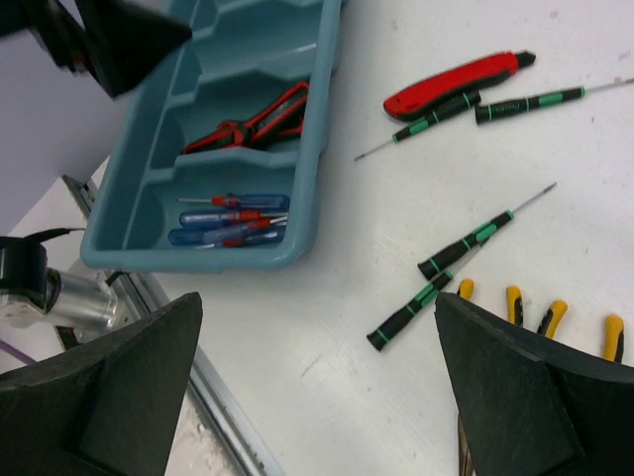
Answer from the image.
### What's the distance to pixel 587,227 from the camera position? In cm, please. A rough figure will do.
33 centimeters

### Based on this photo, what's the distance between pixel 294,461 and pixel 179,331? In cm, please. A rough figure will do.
30 centimeters

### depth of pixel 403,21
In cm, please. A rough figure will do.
50 centimeters

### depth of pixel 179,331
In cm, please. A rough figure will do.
13 centimeters

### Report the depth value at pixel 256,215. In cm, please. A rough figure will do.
45 centimeters

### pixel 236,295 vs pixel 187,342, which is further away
pixel 236,295

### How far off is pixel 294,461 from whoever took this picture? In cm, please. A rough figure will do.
36 centimeters

